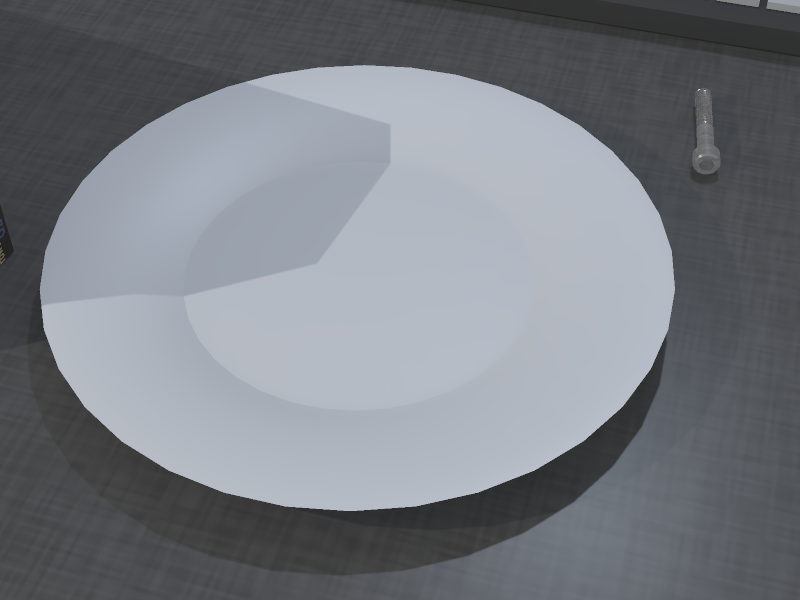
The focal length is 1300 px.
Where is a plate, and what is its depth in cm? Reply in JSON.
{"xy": [357, 288], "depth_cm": 40.6}
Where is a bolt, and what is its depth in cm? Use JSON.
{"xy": [705, 135], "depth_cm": 45.3}
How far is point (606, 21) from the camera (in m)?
0.510
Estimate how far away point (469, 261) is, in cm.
41.4
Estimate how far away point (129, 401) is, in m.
0.363
